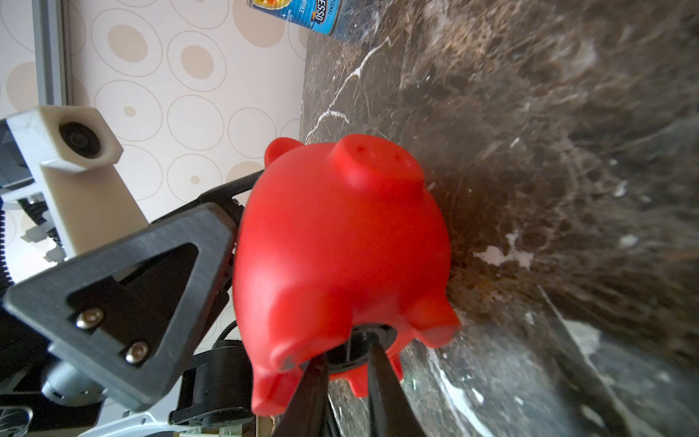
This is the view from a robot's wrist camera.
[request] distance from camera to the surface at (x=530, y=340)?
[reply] I'd say 0.089 meters.
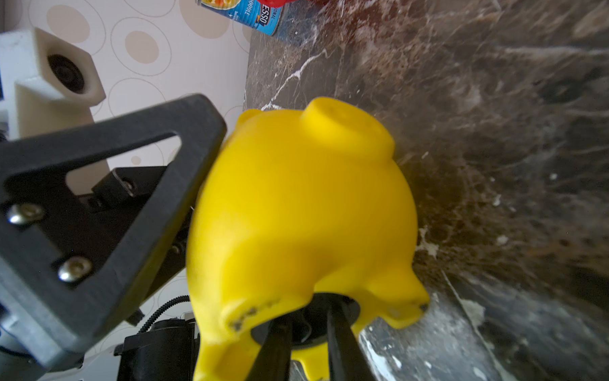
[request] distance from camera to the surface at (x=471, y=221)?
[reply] I'd say 0.093 meters.
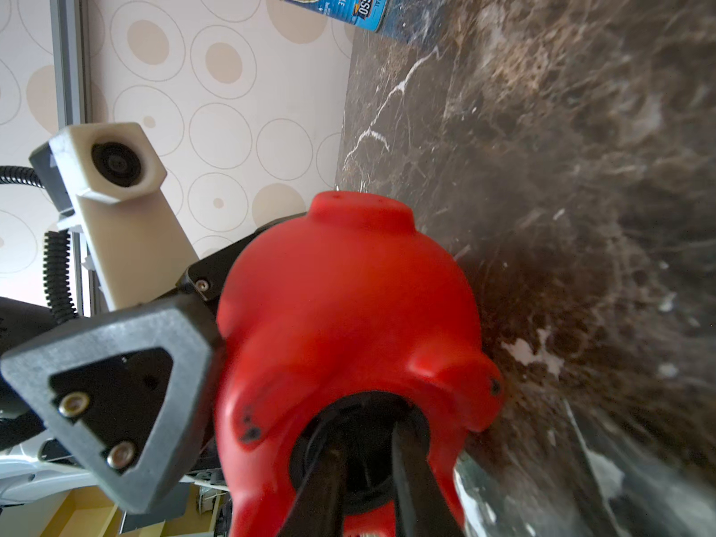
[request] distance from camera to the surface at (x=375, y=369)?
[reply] I'd say 0.080 meters.
